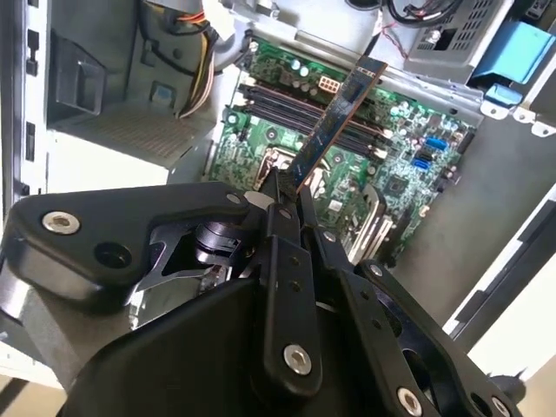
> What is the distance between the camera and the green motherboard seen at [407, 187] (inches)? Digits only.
14.9
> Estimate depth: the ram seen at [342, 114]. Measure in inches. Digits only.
5.6
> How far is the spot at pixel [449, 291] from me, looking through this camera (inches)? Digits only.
12.4
